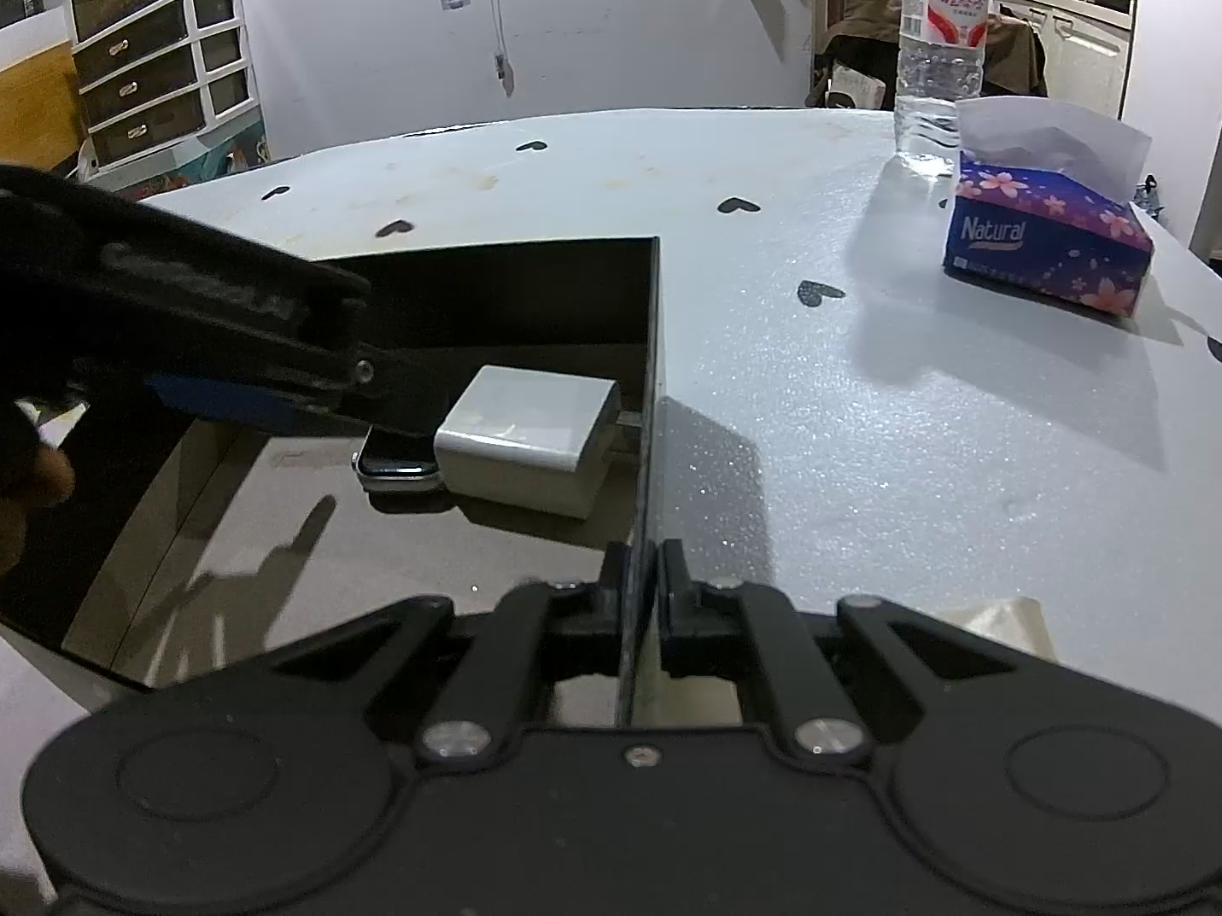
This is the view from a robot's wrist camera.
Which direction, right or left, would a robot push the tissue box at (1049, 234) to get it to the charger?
Left
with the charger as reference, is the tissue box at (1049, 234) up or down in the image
Up
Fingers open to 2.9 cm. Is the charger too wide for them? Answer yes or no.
Yes
